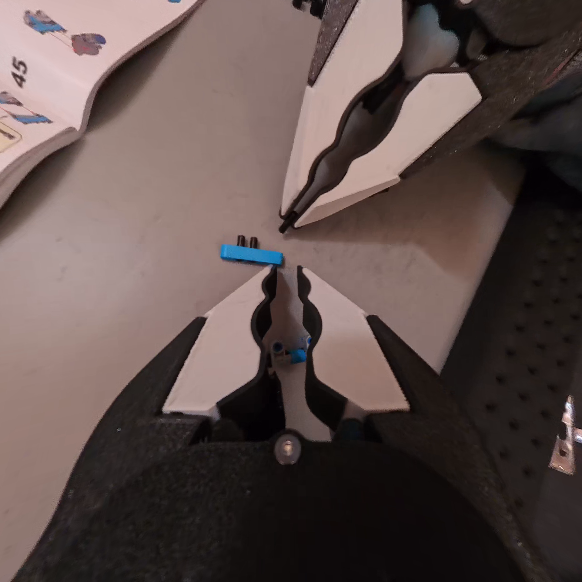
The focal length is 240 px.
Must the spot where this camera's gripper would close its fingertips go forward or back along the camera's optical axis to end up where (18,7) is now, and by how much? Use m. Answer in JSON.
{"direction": "back", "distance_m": 0.024}

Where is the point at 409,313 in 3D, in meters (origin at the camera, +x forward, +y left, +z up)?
(0.185, -0.089, -0.017)

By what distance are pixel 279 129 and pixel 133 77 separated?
0.315 feet

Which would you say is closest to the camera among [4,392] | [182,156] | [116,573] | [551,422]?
[116,573]

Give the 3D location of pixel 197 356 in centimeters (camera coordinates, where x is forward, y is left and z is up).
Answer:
(7.7, 3.0, -2.1)

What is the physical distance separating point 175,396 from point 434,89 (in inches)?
5.96

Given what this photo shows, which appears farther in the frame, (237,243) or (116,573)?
(237,243)

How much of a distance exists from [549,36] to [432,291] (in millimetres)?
141

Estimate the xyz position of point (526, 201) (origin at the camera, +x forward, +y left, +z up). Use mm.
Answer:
(220, -212, 81)

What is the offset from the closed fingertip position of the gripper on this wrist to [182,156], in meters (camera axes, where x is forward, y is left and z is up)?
(0.004, 0.070, 0.072)

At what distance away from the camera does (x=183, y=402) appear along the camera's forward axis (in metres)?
0.065

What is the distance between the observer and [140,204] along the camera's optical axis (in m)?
0.147

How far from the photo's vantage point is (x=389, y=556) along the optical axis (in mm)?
39

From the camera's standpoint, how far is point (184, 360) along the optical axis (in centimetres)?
7.6

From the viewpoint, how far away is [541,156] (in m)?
0.226

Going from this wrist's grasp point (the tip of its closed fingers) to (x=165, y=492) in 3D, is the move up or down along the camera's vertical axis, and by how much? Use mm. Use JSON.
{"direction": "down", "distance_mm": 52}

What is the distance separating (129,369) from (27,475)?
0.062m

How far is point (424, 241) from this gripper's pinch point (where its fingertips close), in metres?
0.119

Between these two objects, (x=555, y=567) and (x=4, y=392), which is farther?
(x=555, y=567)

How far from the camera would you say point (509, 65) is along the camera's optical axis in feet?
0.314

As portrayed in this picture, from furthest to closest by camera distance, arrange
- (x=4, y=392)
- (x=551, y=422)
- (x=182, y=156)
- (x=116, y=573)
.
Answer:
(x=551, y=422) > (x=182, y=156) > (x=4, y=392) > (x=116, y=573)

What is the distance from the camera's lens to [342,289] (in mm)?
174

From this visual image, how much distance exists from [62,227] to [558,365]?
34.9 cm

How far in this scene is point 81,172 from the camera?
0.461 ft

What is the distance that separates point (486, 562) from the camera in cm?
3.8

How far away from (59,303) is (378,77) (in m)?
0.190

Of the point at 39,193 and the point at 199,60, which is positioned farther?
the point at 199,60
